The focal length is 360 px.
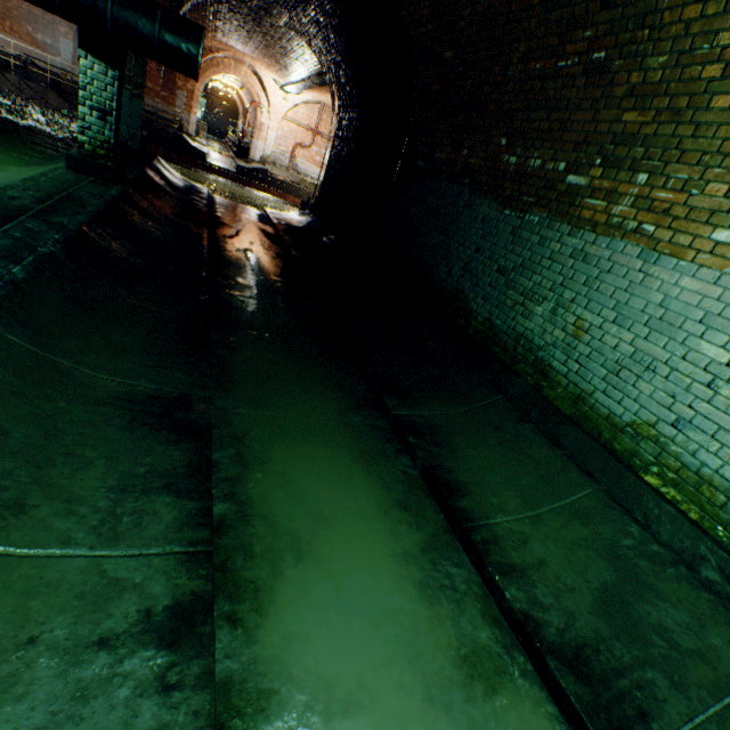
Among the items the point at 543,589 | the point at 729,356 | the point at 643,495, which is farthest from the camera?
the point at 643,495

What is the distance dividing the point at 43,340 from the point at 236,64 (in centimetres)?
2484

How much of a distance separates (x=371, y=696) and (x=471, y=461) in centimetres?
196

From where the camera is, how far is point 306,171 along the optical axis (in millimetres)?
24297

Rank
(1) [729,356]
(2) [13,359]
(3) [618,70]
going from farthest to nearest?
1. (3) [618,70]
2. (1) [729,356]
3. (2) [13,359]

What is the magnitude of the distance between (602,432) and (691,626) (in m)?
1.42

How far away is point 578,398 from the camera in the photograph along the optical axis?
3.46 m

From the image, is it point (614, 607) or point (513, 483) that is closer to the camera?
point (614, 607)

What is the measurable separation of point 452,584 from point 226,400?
211cm

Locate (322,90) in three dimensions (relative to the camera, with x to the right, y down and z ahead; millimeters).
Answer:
(-2020, -12953, 17234)

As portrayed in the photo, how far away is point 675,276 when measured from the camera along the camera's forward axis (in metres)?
2.91

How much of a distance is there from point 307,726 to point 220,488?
1.23m

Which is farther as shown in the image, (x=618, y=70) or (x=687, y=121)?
(x=618, y=70)

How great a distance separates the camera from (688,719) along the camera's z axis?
73.9 inches

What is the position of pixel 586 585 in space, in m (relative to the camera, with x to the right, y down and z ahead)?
(1.47, 1.46, 2.42)

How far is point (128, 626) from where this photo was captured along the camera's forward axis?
1.40 meters

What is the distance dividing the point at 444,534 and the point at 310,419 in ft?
4.58

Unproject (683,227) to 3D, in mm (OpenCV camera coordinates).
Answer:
(2525, -1089, 2891)

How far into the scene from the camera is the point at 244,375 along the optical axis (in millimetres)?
3371

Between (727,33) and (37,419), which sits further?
(727,33)

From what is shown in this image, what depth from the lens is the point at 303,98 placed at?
2105cm

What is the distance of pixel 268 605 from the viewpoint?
5.84 ft

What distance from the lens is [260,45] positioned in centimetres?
1455
